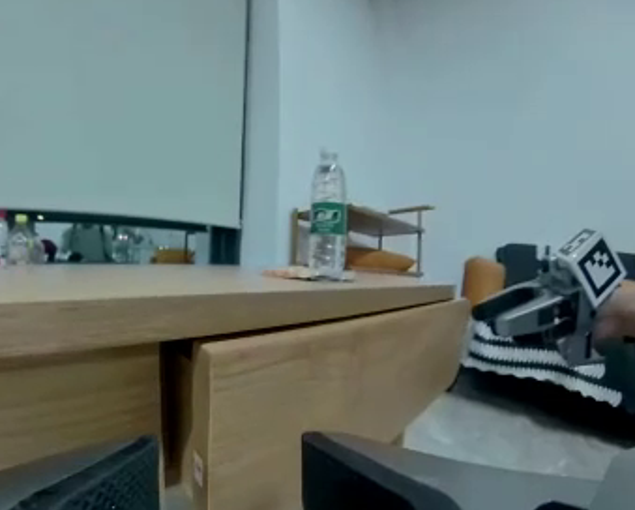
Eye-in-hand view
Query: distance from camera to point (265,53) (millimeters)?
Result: 1240
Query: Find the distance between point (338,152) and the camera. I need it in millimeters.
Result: 1464
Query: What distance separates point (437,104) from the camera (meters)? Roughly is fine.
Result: 1.77
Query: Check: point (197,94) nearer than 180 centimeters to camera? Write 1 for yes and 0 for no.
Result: 1
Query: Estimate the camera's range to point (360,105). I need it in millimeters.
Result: 1643
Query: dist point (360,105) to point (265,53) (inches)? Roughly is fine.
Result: 25
